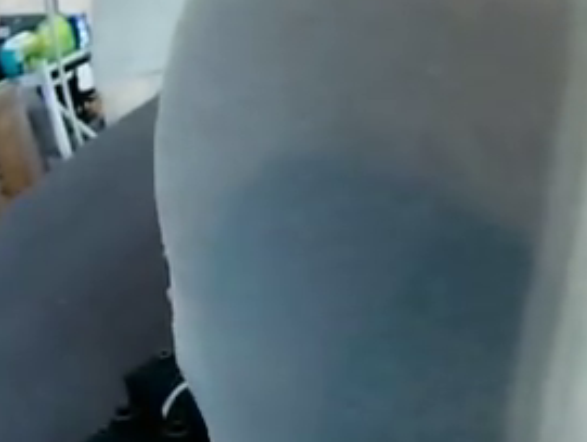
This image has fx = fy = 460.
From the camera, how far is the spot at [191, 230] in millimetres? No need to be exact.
Roughly 46 millimetres.
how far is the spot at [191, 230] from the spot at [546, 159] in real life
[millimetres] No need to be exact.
Best guess: 34 millimetres.
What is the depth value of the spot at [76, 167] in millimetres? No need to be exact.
About 369 millimetres from the camera.
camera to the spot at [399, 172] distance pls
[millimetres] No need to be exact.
Its depth is about 35 millimetres.
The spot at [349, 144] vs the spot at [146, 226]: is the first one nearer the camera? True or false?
True
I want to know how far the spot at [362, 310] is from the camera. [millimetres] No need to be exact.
38 millimetres.
